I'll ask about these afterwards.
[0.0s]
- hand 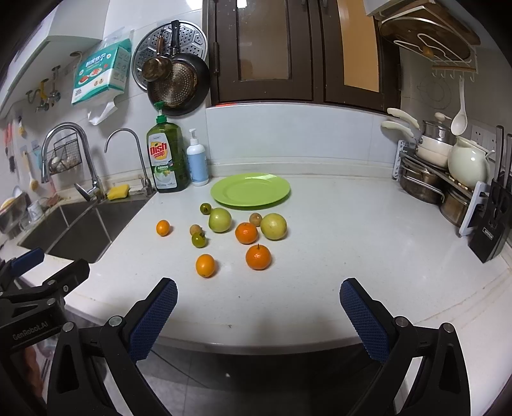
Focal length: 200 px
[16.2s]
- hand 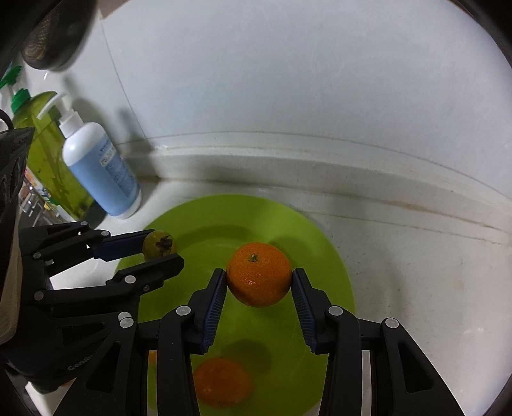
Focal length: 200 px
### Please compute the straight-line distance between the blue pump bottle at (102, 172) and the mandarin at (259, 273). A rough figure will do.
roughly 8 in

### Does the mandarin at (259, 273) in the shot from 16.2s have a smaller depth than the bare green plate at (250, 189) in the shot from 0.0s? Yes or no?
yes

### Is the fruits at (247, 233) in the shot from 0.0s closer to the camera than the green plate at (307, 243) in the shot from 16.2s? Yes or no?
no

